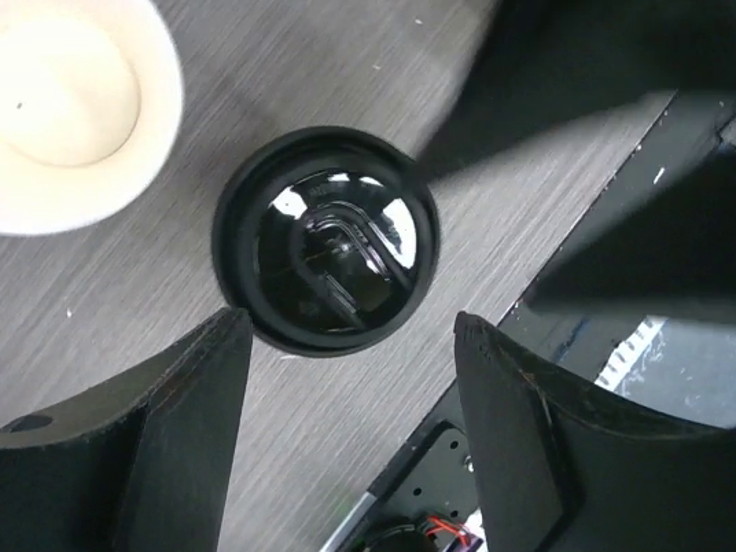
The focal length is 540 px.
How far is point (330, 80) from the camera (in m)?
0.29
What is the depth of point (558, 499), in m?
0.07
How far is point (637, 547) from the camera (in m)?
0.06
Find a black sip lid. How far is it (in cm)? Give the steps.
Location: (326, 238)
Opposite edges: (275, 140), (375, 340)
Size in the image = √((375 - 275)² + (340 - 140)²) = 224 px
Actual size ≈ 8.2 cm
Distance = focal length × actual size / size in the image = 540 × 8.2 / 224 = 19.8 cm
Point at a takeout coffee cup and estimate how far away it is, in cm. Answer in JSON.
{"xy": [54, 91], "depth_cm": 22.6}
